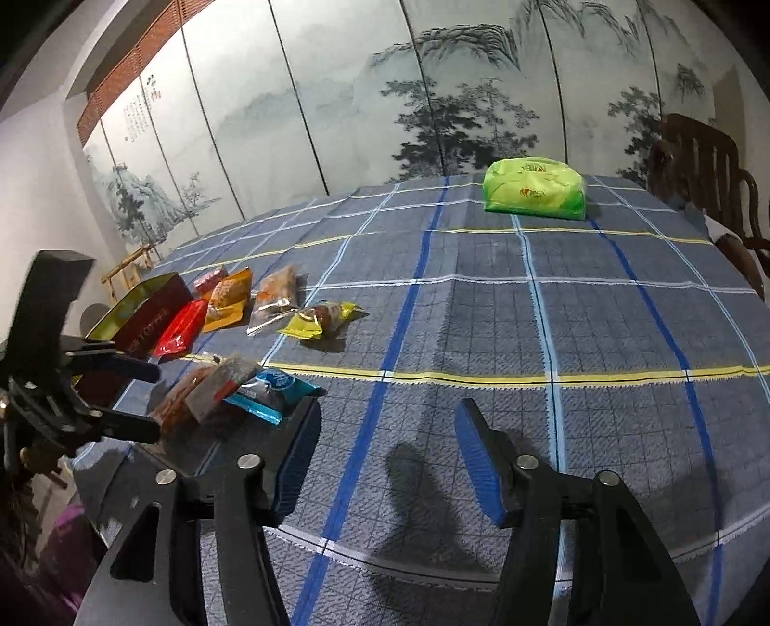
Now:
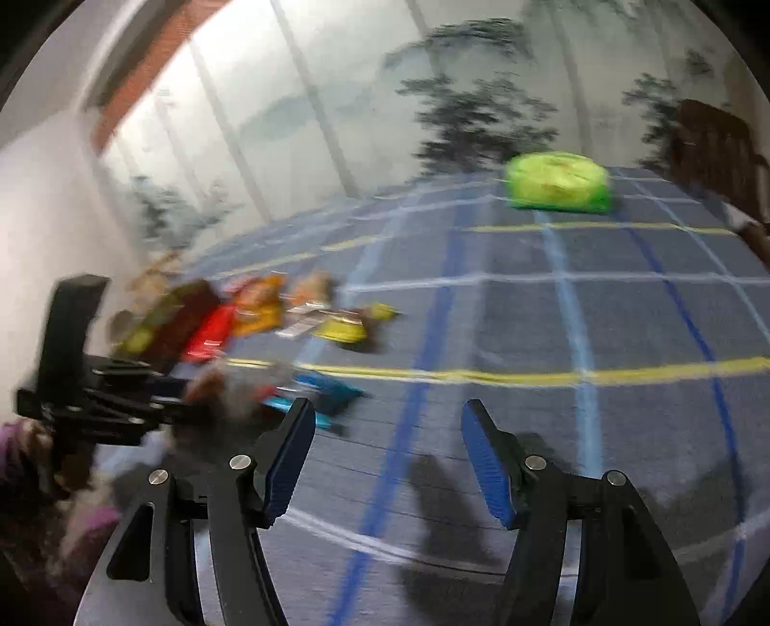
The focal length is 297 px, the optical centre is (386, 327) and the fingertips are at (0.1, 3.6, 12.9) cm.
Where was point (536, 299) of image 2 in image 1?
[507, 301]
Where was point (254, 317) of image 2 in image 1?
[221, 313]
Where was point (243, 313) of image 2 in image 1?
[211, 309]
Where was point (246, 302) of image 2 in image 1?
[214, 298]
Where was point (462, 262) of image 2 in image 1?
[433, 262]
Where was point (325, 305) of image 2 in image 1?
[292, 302]
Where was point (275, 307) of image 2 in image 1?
[243, 304]
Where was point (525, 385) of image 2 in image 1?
[491, 386]
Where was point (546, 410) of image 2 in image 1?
[514, 412]
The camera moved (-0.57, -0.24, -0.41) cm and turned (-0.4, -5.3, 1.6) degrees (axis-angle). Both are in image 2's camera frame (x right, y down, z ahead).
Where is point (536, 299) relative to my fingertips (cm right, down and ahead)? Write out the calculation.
Same point in image 1: (507, 301)
Lens distortion: small
Without the rotation = (507, 301) rotated by (0.4, 5.3, -1.6) degrees = (540, 294)
Disparity in y = 294 - 299 = -5 px, too small to triangulate
Depth by eye ~ 20.6 cm
Right of the camera ~ 11.5 cm
Down from the camera ~ -2.1 cm
From the fingertips = (right, down, depth) - fingertips = (11.5, -2.1, 20.6) - (0.1, 3.6, 12.9) = (11.4, -5.7, 7.7) cm
Between the fingers? no
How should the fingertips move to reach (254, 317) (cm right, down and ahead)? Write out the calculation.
Same point in image 1: (221, 313)
Lens distortion: too large to triangulate
Depth by eye ~ 30.4 cm
Right of the camera ~ -14.5 cm
Down from the camera ~ -1.0 cm
From the fingertips = (right, down, depth) - fingertips = (-14.5, -1.0, 30.4) - (0.1, 3.6, 12.9) = (-14.6, -4.6, 17.5) cm
Between the fingers? no
